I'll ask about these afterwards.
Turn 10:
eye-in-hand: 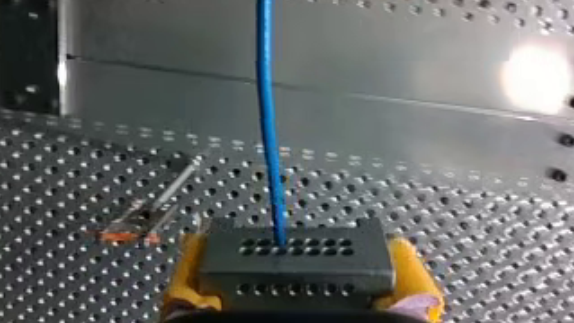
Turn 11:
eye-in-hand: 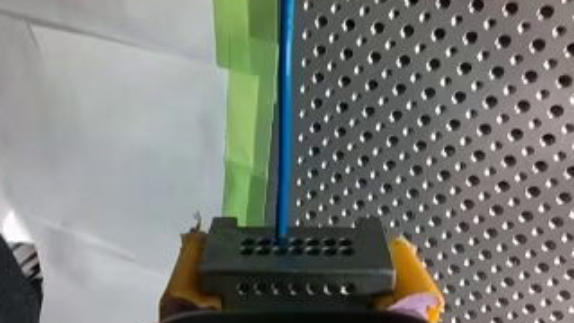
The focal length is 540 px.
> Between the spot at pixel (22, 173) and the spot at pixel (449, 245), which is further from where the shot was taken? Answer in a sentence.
In terms of distance to the camera, between the spot at pixel (449, 245) and the spot at pixel (22, 173) the larger belongs to the spot at pixel (22, 173).
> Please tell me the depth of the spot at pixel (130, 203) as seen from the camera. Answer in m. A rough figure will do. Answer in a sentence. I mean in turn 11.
The depth of the spot at pixel (130, 203) is 0.55 m.
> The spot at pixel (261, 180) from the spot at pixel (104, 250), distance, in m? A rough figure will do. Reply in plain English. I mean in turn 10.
Straight-line distance, the spot at pixel (261, 180) to the spot at pixel (104, 250): 0.16 m.
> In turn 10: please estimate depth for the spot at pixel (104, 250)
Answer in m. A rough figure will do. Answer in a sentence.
Looking through the camera, the spot at pixel (104, 250) is about 0.49 m away.
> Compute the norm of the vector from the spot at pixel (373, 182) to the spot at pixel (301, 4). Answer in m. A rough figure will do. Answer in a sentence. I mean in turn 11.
In the real scene, the spot at pixel (373, 182) and the spot at pixel (301, 4) are separated by 0.14 m, point to point.
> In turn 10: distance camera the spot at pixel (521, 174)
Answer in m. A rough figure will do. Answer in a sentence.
The distance between the lens and the spot at pixel (521, 174) is 0.45 m.
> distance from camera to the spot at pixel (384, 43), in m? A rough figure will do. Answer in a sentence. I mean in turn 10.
The depth of the spot at pixel (384, 43) is 0.43 m.
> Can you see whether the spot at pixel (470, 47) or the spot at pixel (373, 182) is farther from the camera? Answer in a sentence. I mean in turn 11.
Between the spot at pixel (470, 47) and the spot at pixel (373, 182), the one lying at greater depth is the spot at pixel (373, 182).
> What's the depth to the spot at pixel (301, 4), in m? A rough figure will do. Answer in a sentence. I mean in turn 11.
From the lens, the spot at pixel (301, 4) is about 0.38 m away.
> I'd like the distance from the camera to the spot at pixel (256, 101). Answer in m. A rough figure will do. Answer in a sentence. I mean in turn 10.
The camera sees the spot at pixel (256, 101) at a depth of 0.45 m.
